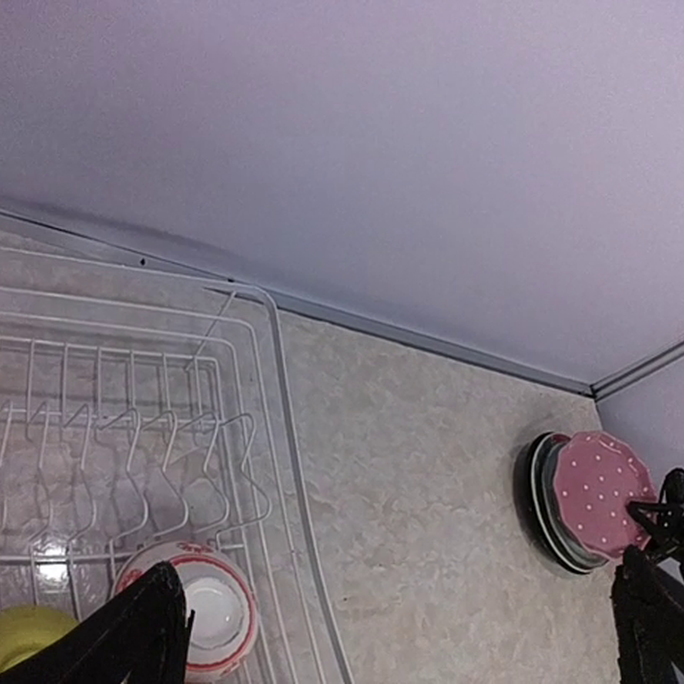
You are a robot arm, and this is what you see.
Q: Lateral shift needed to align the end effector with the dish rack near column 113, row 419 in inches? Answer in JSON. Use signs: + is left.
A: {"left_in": 9.1}
